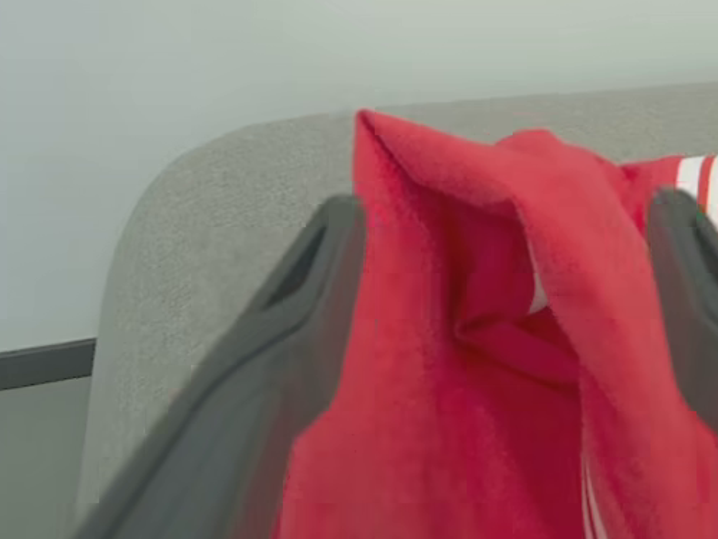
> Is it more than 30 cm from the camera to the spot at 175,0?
yes
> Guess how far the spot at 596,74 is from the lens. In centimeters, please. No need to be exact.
55 cm
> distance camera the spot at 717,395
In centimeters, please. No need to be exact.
8 cm
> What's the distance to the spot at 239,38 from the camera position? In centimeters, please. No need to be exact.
51 cm
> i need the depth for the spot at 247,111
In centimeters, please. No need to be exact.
56 cm
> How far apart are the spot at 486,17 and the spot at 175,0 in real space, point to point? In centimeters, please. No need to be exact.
22 cm
